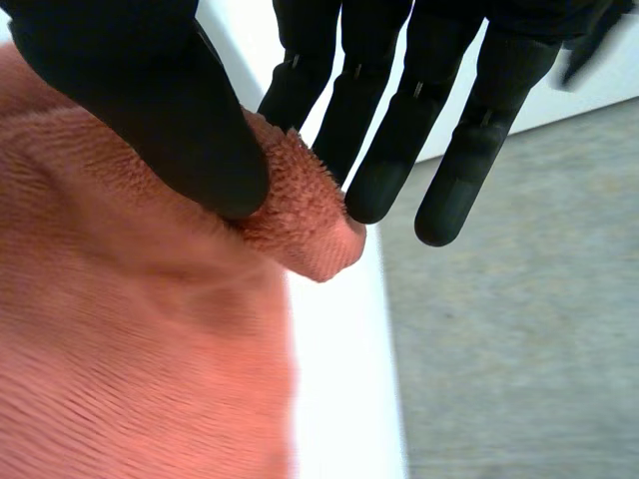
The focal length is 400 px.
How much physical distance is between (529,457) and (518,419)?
46 millimetres

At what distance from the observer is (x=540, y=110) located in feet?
2.517

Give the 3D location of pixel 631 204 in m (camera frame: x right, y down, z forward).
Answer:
(0.511, -0.052, 0.630)

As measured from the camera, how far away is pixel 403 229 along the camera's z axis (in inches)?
31.05

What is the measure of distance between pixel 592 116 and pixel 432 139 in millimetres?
299

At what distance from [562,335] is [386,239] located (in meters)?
0.342

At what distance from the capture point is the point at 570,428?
502 mm

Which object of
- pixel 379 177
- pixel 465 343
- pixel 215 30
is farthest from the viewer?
pixel 465 343

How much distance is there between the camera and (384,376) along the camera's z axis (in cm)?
55.5

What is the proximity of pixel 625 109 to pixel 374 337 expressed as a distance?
654 millimetres

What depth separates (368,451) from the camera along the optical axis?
400mm

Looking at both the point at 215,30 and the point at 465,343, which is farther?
the point at 465,343

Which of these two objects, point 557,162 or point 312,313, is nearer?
point 312,313

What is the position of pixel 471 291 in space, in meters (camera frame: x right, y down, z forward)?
(0.261, 0.093, 0.658)

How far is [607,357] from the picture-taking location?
0.528m

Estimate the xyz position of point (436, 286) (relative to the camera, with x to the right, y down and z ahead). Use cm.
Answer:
(21.2, 8.9, 68.9)

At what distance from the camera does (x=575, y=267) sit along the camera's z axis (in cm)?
61.0

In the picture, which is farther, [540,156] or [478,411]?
[540,156]

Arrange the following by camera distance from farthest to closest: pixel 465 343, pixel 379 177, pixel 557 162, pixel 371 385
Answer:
pixel 557 162 → pixel 465 343 → pixel 371 385 → pixel 379 177

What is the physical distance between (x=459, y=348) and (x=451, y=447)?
14.2cm

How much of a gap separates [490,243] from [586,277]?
152mm

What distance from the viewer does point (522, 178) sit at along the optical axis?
742 mm

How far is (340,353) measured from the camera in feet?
1.299
